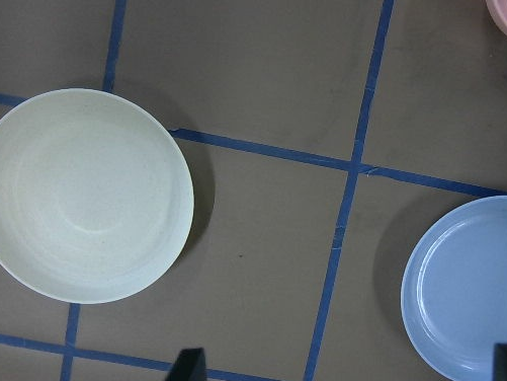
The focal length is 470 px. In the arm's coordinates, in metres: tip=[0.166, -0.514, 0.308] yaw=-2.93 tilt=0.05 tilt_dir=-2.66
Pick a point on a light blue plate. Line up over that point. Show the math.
Light blue plate: pixel (502, 272)
Going straight down, the gripper lands at: (310, 219)
Gap right in the picture ≈ 0.200 m
Gap up in the picture ≈ -0.059 m
Picture right, in the arm's axes = (cos(yaw), sin(yaw)) = (cos(-2.93), sin(-2.93)) = (-0.978, -0.210)
Picture up, in the arm's axes = (-sin(yaw), cos(yaw)) = (0.210, -0.978)
Move = gap right × picture right + gap up × picture up = 0.200 × (-0.978, -0.210) + (-0.059) × (0.210, -0.978) = (-0.208, 0.016) m
Goal = tip + move = (0.166, -0.514) + (-0.208, 0.016) = (-0.042, -0.498) m
Length of the move = √((-0.208)² + 0.016²) = 0.209 m
Lined up before moving (within 0.02 m)? 0.209 ≥ 0.02, so no
